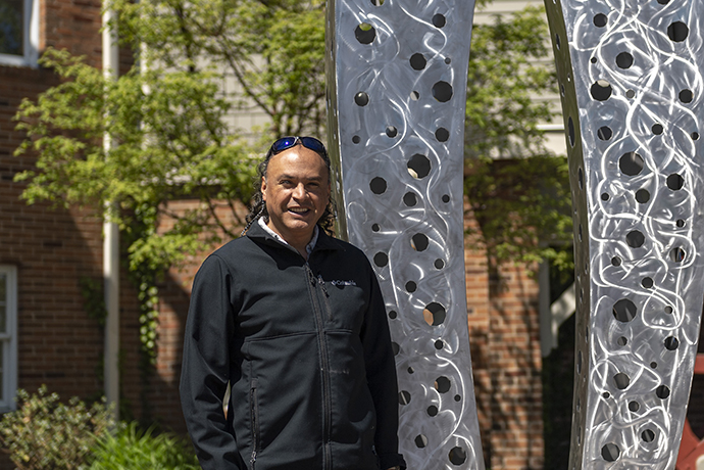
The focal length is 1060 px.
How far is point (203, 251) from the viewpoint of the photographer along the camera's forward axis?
9.18 m

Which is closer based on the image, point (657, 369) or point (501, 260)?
point (657, 369)

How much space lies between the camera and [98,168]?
8919 millimetres

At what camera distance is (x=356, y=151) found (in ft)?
12.3

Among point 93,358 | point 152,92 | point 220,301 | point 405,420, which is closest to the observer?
point 220,301

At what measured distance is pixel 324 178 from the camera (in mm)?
3010

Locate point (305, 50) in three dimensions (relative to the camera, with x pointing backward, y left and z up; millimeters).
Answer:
(-8326, 365, 1450)

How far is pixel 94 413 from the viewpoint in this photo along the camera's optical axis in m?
10.4

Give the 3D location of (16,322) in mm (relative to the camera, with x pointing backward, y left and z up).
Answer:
(-10104, 3190, -830)

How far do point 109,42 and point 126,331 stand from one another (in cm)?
292

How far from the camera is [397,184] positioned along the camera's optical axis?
3755 millimetres

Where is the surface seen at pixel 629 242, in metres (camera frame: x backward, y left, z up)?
(-3.92, -1.03, -0.03)

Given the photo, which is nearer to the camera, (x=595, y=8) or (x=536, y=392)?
(x=595, y=8)

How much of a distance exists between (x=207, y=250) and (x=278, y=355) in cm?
722

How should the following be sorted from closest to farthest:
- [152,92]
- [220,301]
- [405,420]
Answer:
[220,301] → [405,420] → [152,92]

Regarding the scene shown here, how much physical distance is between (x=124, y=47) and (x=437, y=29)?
735 centimetres

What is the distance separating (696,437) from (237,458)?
9750 mm

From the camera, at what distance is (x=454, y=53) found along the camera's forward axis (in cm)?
385

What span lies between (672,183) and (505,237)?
595 centimetres

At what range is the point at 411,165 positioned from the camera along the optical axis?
12.5 feet

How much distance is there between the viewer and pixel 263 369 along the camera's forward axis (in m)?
2.82

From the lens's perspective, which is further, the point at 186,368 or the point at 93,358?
the point at 93,358

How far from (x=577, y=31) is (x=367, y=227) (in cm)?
110
